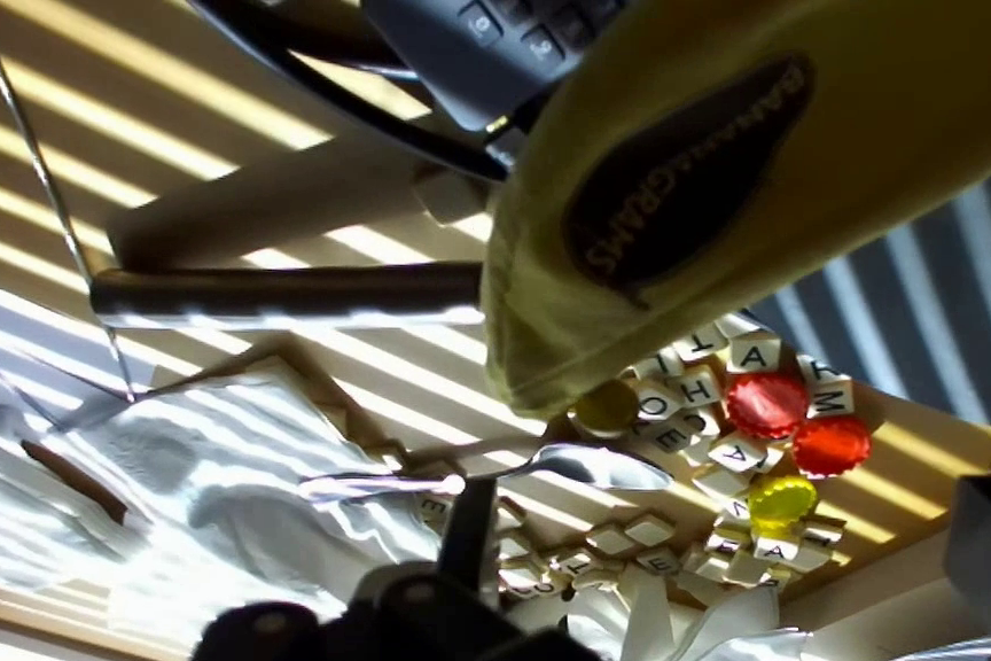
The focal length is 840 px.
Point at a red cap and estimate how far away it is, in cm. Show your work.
Pixel: (766, 398)
Endpoints: (725, 405), (808, 405)
Apparent size = 808 - 725 = 83 px
Physical size ~ 3.1 cm
Depth = focal length * physical size / apparent size = 840 * 3.1 / 83 = 31.4 cm
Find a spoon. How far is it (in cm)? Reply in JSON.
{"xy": [603, 467], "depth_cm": 36.8}
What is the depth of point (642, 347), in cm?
16.8
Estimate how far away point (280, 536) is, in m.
0.438
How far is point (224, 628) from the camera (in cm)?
10.6
